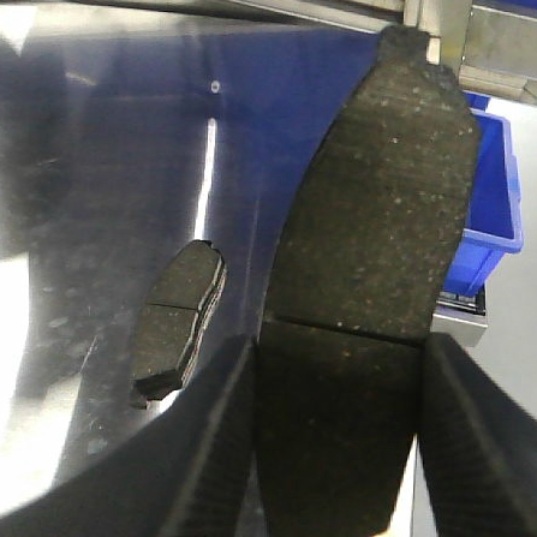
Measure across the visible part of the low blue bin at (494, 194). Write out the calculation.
Real size ≈ 34.8 cm
Edges: (478, 290), (507, 121)
Apparent size = √((507 - 478)² + (290 - 121)²) = 171 px
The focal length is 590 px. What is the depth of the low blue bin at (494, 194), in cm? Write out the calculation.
Distance from the camera = focal length · real size / apparent size = 590 · 34.8 / 171 = 120.1 cm
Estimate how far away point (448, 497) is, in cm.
9.3
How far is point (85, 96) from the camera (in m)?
0.506
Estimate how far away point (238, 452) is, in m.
0.101
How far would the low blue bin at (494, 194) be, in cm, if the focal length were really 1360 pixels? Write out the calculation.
Distance from the camera = focal length · real size / apparent size = 1360 · 34.8 / 171 = 276.8 cm
